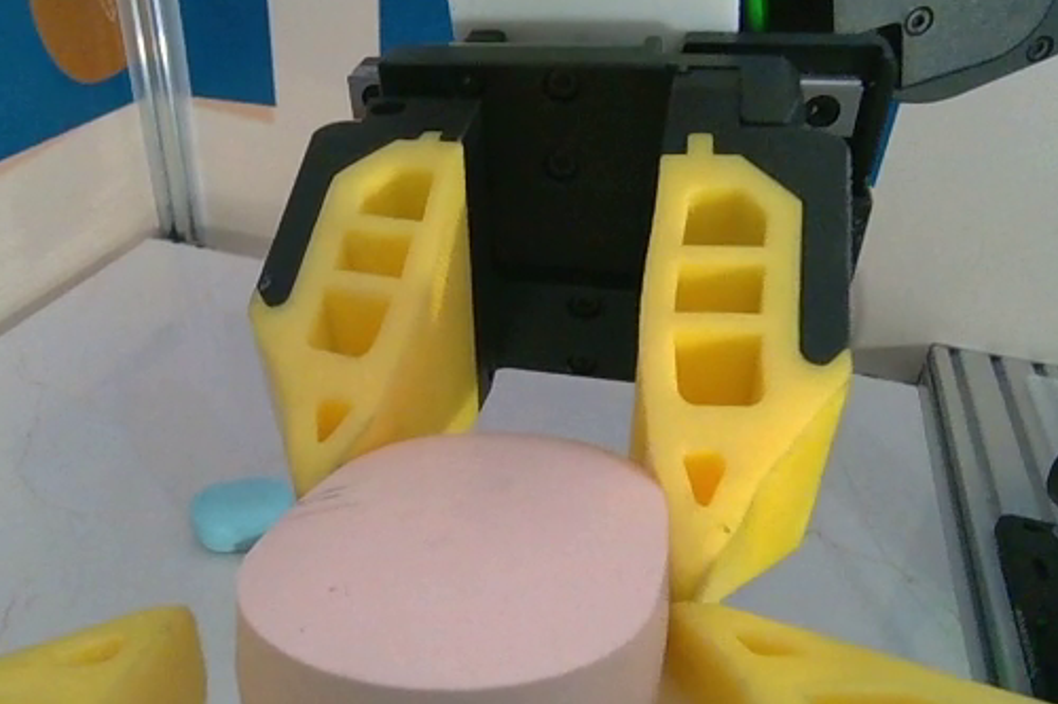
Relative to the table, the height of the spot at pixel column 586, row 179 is 0.311 metres.
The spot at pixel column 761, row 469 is 0.303 metres above the table.
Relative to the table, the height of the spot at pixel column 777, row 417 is 0.307 metres.
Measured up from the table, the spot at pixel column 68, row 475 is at 0.000 metres.
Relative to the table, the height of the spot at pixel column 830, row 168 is 0.325 metres.
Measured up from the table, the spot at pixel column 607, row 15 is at 0.336 metres.
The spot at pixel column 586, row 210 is 0.304 metres above the table.
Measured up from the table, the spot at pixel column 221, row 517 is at 0.024 metres.
